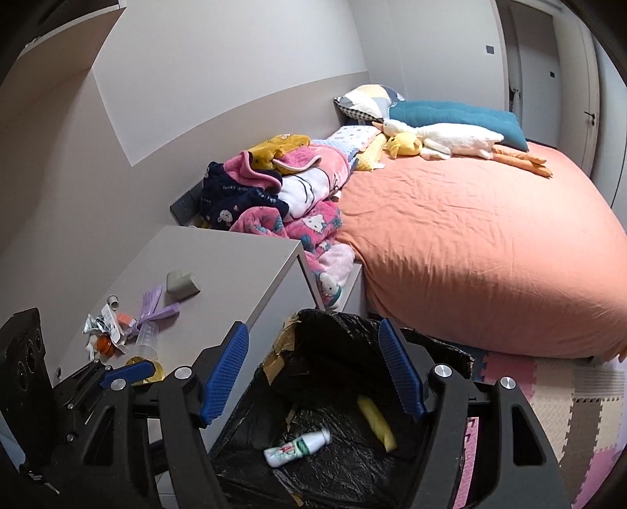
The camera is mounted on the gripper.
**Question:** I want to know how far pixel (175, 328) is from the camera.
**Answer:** 13.3 in.

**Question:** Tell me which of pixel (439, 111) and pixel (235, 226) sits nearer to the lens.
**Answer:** Pixel (235, 226).

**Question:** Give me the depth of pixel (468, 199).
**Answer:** 32.5 in.

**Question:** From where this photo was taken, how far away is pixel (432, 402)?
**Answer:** 2.5 in.

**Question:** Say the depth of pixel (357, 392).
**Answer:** 18.1 in.

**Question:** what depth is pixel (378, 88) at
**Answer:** 58.1 in.

